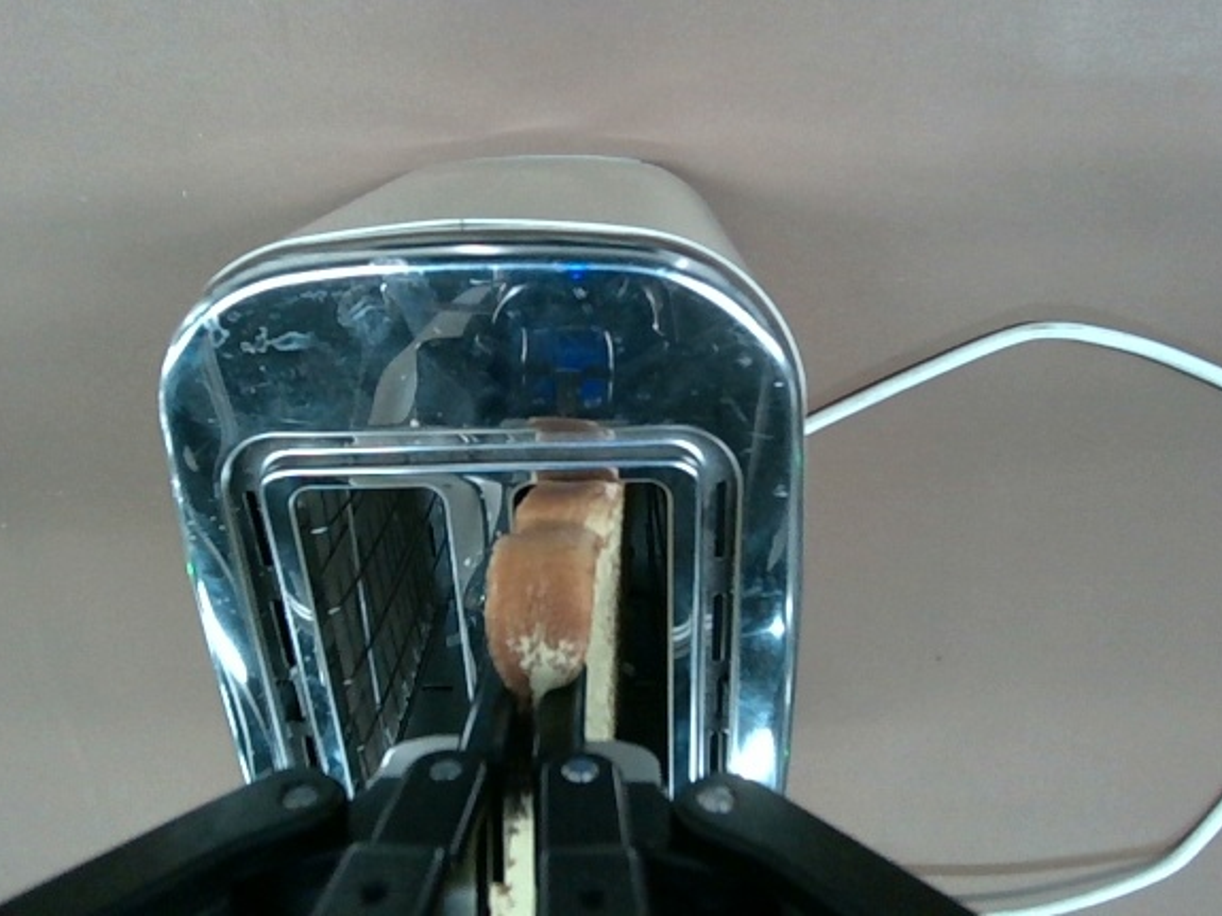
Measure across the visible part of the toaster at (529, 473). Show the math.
Real span ≈ 14.6 cm
Edge pixels: (173, 476), (802, 472)
Apparent span = sqrt((802 - 173)^2 + (476 - 472)^2) = 629 px
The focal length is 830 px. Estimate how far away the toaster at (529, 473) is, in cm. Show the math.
Depth = focal length * real span / apparent span = 830 * 14.6 / 629 = 19.3 cm
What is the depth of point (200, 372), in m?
0.180
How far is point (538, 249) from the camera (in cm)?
17.2
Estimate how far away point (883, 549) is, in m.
0.400
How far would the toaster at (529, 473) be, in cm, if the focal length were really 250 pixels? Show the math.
Depth = focal length * real span / apparent span = 250 * 14.6 / 629 = 5.8 cm
